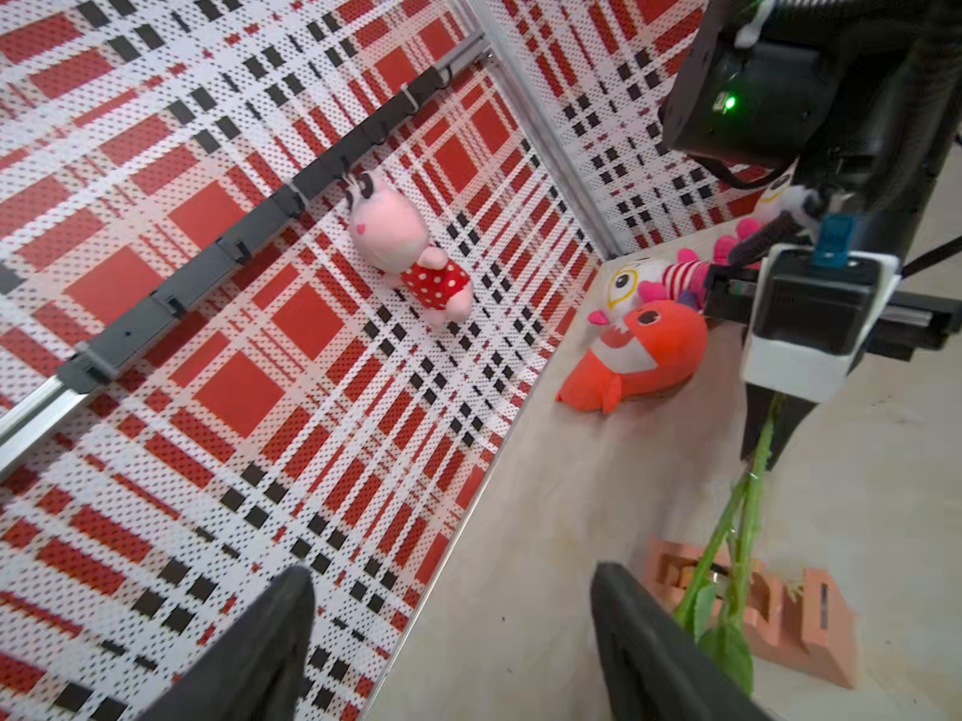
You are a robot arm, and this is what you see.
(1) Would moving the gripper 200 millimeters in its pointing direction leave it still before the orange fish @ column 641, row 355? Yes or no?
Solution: Yes.
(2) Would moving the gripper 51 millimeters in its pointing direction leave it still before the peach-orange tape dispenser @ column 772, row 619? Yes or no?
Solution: Yes.
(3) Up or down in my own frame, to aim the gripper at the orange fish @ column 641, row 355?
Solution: Down.
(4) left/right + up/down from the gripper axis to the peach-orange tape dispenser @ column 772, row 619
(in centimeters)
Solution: 21.6 centimeters right, 18.1 centimeters down.
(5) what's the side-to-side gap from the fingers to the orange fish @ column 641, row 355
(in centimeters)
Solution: 21.7 centimeters right.
